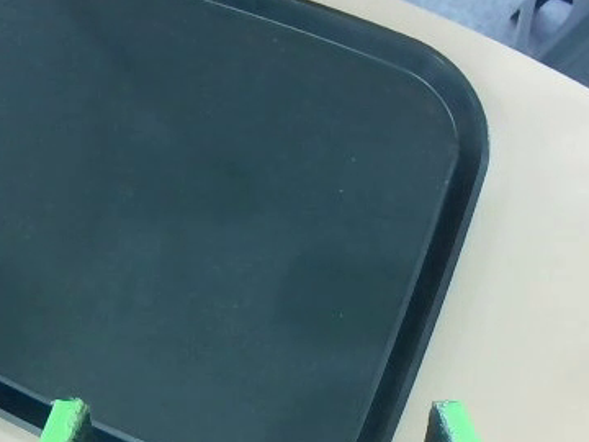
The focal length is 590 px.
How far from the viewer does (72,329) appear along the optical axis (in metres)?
0.29

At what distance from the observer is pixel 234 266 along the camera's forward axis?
0.982 feet

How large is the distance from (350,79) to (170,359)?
0.18m

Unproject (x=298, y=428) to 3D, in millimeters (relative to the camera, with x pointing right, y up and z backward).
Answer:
(3, -104, -285)

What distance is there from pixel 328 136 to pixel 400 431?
160 millimetres

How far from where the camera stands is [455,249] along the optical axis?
0.29 metres

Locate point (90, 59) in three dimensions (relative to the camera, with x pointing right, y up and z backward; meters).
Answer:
(-0.115, 0.094, -0.318)

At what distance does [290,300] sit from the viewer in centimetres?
29.7

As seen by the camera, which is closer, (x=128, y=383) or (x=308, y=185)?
(x=128, y=383)

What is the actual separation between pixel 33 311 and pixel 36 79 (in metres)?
0.13

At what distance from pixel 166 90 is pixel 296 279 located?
125mm

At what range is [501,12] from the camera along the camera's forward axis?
51.96 inches

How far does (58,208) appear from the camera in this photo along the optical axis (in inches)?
11.85

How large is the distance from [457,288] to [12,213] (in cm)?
24.4

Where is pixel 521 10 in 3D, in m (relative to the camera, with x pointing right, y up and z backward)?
(0.525, 0.492, -1.252)

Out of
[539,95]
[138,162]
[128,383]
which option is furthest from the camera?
[539,95]

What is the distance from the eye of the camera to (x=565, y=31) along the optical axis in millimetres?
994

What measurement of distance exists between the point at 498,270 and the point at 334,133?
11.5 centimetres

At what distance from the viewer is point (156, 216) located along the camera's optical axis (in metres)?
0.30

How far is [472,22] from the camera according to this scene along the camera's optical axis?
1.31 m

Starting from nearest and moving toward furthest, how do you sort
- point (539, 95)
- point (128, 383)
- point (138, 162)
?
point (128, 383)
point (138, 162)
point (539, 95)

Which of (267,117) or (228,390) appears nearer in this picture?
(228,390)

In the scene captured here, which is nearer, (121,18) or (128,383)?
(128,383)
